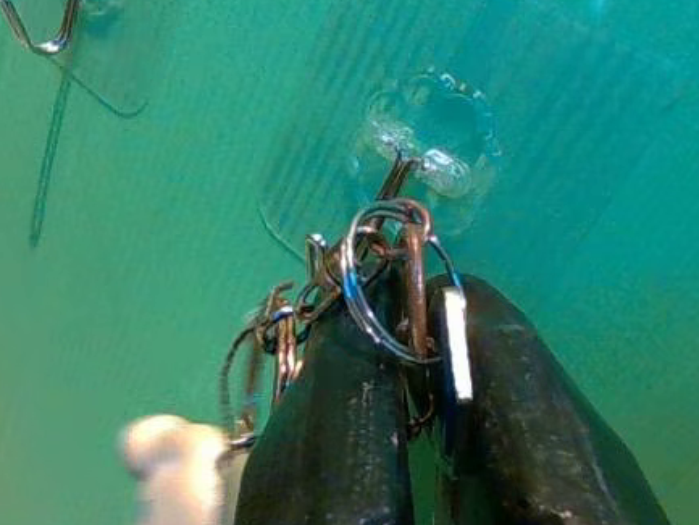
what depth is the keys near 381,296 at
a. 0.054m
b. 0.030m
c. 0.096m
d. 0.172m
c
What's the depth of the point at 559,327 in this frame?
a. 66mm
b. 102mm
b
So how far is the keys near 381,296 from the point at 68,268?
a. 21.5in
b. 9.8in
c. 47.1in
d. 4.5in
d
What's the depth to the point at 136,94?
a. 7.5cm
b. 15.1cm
b
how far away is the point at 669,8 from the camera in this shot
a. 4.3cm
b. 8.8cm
b
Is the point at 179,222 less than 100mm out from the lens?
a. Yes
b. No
b
